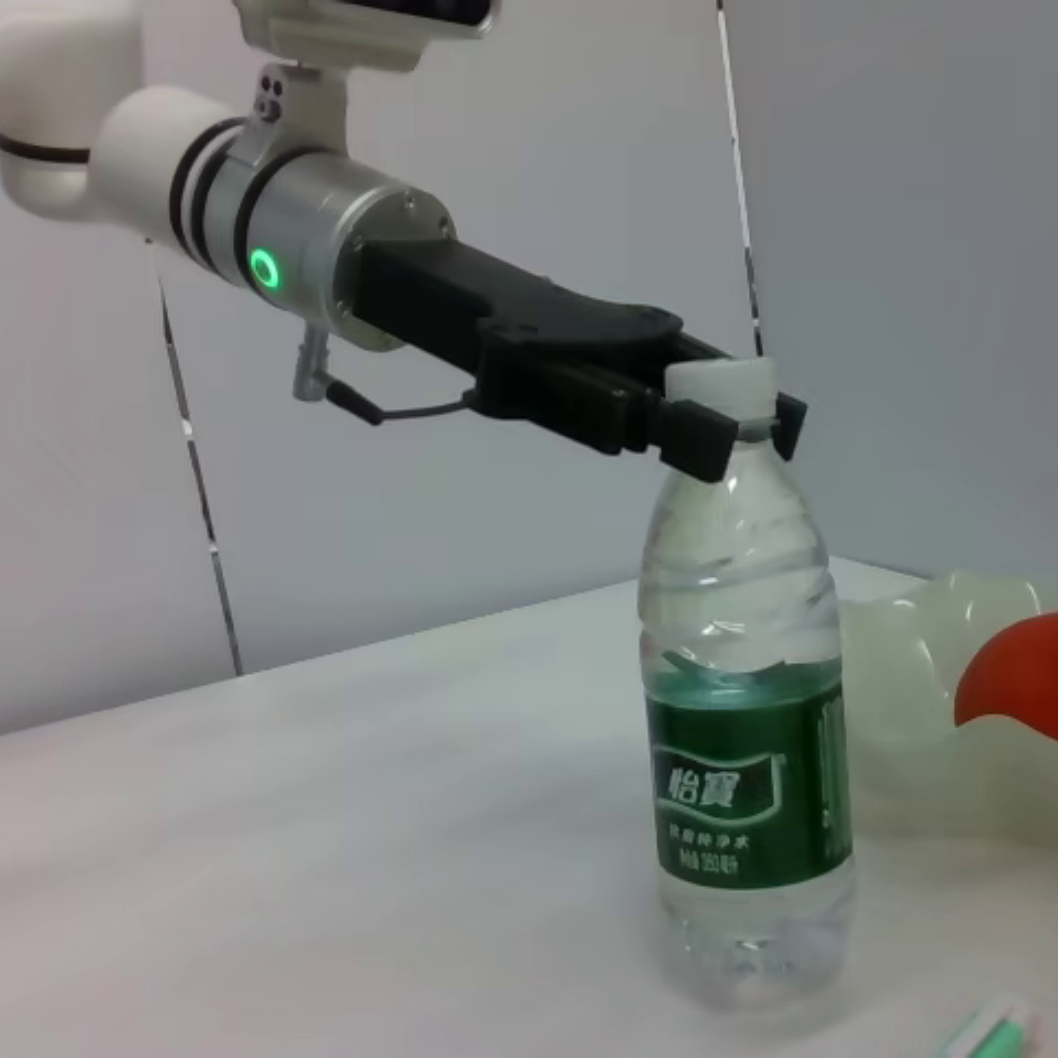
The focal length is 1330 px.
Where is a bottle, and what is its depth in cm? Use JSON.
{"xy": [741, 640], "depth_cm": 37.5}
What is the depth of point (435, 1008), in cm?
43.5
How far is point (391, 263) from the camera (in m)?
0.419
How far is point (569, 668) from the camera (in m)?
0.790
